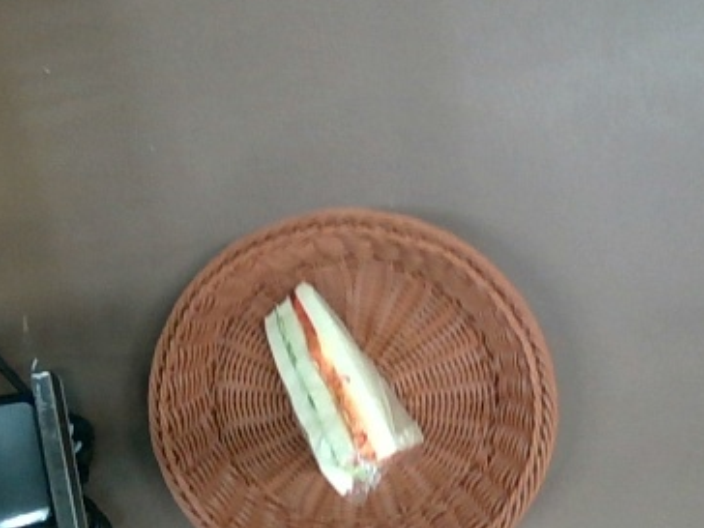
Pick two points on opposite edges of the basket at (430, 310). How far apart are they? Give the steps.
Physical size ~ 29.0 cm
Edge pixels: (149, 403), (556, 403)
Apparent size = 556 - 149 = 407 px
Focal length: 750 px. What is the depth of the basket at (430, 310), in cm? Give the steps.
Depth = focal length * physical size / apparent size = 750 * 29.0 / 407 = 53.4 cm
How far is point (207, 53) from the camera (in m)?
0.545
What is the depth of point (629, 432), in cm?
59.1
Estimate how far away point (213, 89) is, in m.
0.550
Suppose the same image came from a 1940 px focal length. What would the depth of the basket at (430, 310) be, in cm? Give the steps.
Depth = focal length * physical size / apparent size = 1940 * 29.0 / 407 = 138.2 cm
